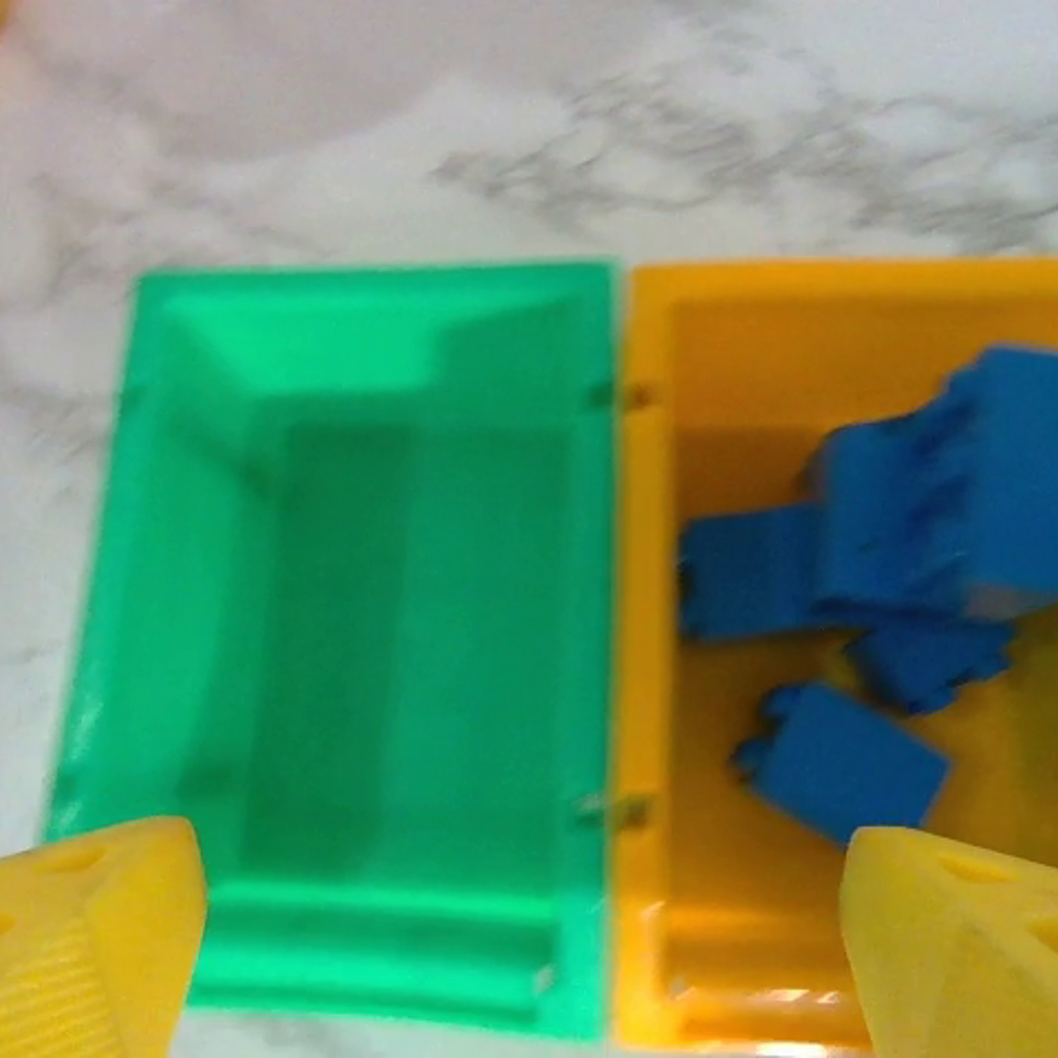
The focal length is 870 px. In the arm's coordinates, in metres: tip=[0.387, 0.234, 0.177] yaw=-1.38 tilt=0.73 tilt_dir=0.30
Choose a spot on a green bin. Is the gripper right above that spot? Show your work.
Green bin: pixel (364, 662)
Going straight down, the gripper lands at: (568, 839)
Error right in the picture ≈ -0.065 m
Error up in the picture ≈ 0.047 m
Picture right, in the arm's axes = (cos(yaw), sin(yaw)) = (cos(-1.38), sin(-1.38)) = (0.190, -0.982)
Picture up, in the arm's axes = (-sin(yaw), cos(yaw)) = (0.982, 0.190)
Move = error right × picture right + error up × picture up = -0.065 × (0.190, -0.982) + 0.047 × (0.982, 0.190) = (0.034, 0.073) m
New position = tip + move = (0.387, 0.234) + (0.034, 0.073) = (0.421, 0.307) m
Distance to move = √(0.034² + 0.073²) = 0.081 m
Lined up (within 0.02 m)? 0.081 ≥ 0.02, so no
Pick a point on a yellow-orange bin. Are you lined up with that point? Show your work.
Yellow-orange bin: pixel (871, 287)
Going straight down, the gripper lands at: (568, 839)
Error right in the picture ≈ 0.070 m
Error up in the picture ≈ 0.117 m
Picture right, in the arm's axes = (cos(yaw), sin(yaw)) = (cos(-1.38), sin(-1.38)) = (0.190, -0.982)
Picture up, in the arm's axes = (-sin(yaw), cos(yaw)) = (0.982, 0.190)
Move = error right × picture right + error up × picture up = 0.070 × (0.190, -0.982) + 0.117 × (0.982, 0.190) = (0.128, -0.047) m
New position = tip + move = (0.387, 0.234) + (0.128, -0.047) = (0.515, 0.187) m
Distance to move = √(0.128² + (-0.047)²) = 0.136 m
Lined up (within 0.02 m)? 0.136 ≥ 0.02, so no
